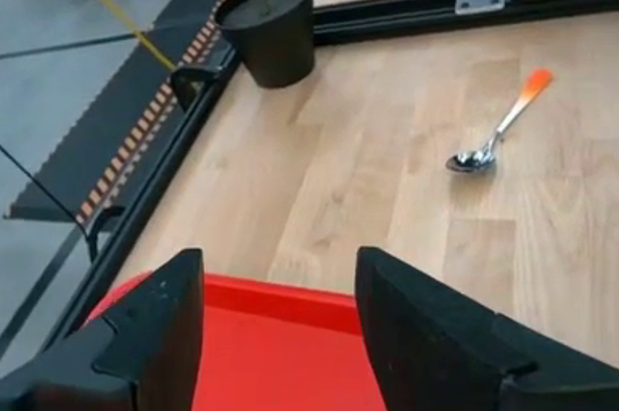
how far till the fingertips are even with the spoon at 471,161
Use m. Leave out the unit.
0.327

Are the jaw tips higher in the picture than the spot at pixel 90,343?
yes

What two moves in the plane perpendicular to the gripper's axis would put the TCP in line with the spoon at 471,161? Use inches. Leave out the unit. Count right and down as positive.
[7.5, 2.8]

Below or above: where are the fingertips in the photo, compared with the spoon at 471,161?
below

